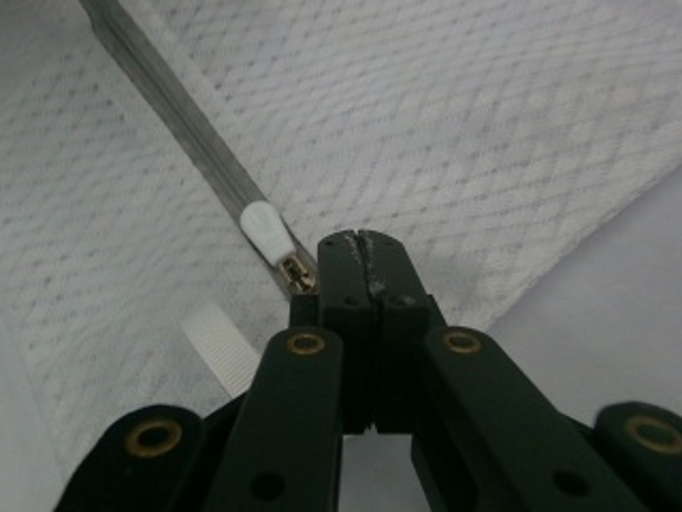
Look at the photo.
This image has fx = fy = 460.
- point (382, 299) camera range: 3 inches
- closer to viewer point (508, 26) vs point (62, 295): point (62, 295)
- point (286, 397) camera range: 2 inches
